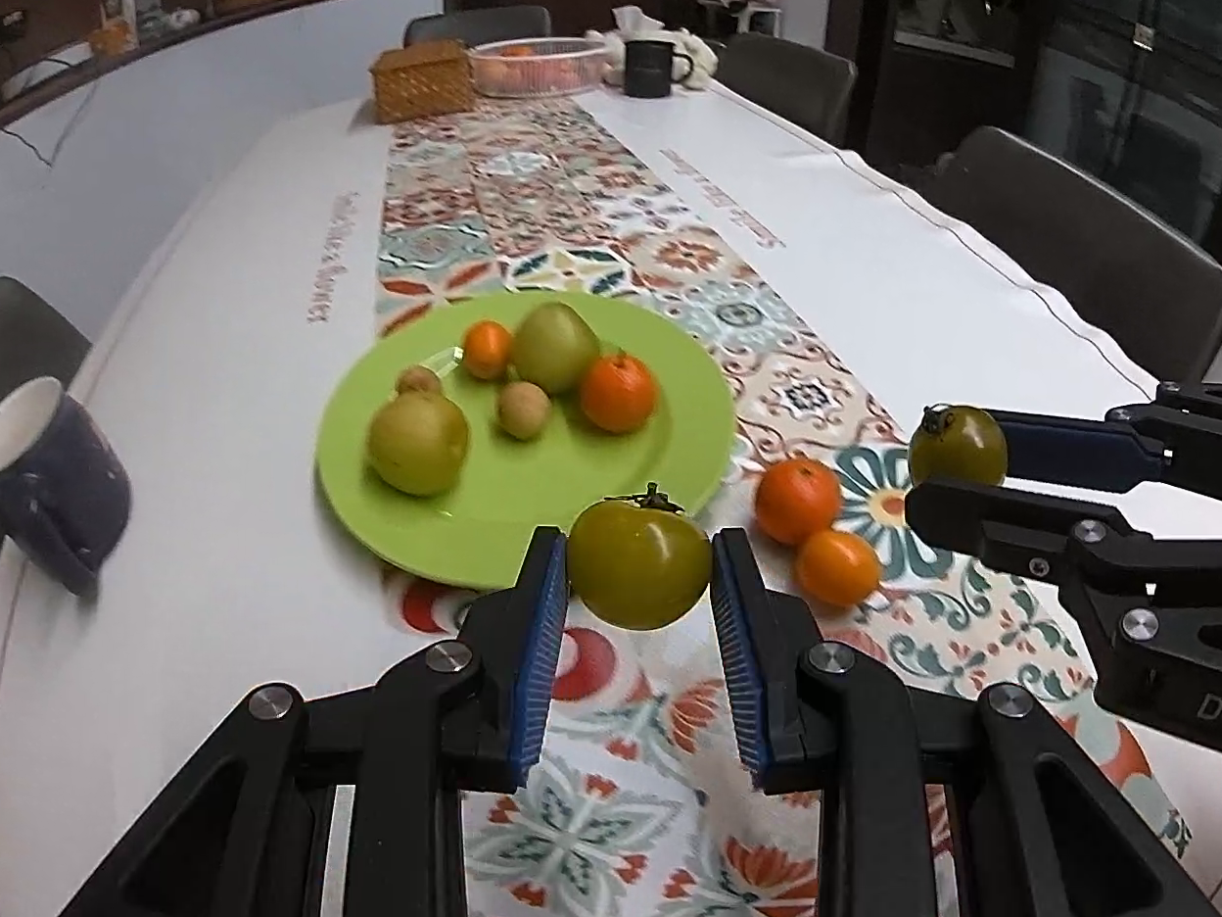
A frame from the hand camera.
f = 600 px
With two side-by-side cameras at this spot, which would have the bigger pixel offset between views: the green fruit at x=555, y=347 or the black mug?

the green fruit

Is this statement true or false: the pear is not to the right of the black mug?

true

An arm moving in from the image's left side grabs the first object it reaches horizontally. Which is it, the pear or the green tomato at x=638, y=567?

the pear

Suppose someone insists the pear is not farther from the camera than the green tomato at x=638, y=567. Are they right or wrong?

wrong

